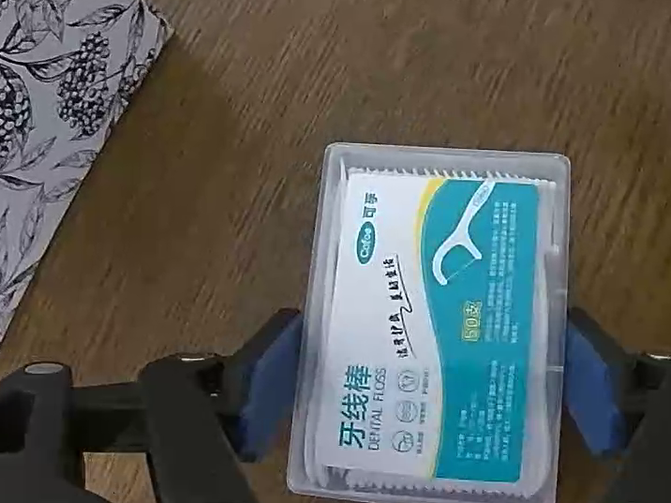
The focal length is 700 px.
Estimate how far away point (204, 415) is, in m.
0.081
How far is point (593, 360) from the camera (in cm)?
10.8
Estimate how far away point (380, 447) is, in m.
0.119
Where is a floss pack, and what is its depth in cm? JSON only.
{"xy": [431, 364], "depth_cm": 12.3}
